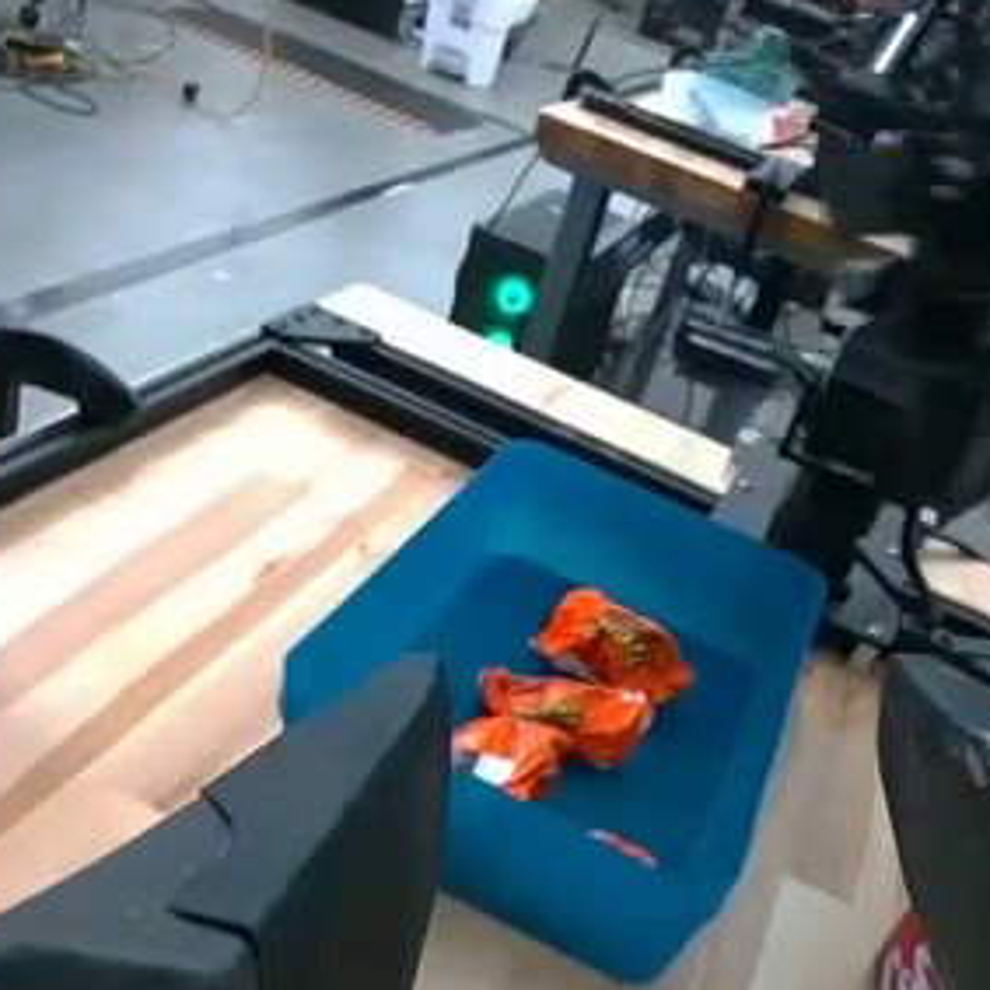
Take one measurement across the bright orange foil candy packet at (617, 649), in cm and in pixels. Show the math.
Real span ≈ 7.7 cm
Endpoints: (553, 615), (688, 688)
Apparent span = √((688 − 553)² + (688 − 615)²) = 153 px
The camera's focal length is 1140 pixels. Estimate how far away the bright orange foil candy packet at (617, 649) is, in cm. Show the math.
Distance = focal length × real span / apparent span = 1140 × 7.7 / 153 = 57.4 cm
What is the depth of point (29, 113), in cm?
351.2
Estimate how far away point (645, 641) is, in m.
0.578
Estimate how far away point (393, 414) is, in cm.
73.0
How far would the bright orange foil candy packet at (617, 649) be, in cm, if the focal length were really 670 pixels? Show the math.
Distance = focal length × real span / apparent span = 670 × 7.7 / 153 = 33.7 cm
